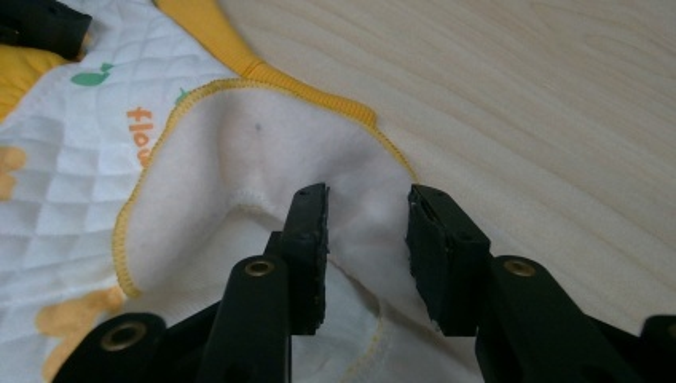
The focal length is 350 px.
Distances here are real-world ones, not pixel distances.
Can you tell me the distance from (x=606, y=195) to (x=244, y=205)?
0.422 ft

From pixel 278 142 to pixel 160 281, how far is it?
0.050 metres

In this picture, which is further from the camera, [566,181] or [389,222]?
[566,181]

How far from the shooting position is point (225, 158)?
10.0cm

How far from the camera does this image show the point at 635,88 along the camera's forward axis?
0.455ft

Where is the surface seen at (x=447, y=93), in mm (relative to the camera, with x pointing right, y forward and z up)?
(45, 140, 40)

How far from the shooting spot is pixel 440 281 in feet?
0.252

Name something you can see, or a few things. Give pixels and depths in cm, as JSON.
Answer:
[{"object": "garment", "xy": [239, 152], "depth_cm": 10.3}]

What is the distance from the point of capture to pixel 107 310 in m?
0.082

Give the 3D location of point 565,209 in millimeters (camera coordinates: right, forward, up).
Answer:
(83, 124, -6)

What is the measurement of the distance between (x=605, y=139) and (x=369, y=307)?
11.4 cm

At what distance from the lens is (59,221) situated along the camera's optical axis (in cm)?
10.2

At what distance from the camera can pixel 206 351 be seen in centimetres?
5.1

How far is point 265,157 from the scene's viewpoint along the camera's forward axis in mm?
105

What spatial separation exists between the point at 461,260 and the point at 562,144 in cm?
9.1

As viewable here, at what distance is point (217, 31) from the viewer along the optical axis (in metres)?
0.127

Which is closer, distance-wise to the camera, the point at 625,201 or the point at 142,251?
the point at 142,251
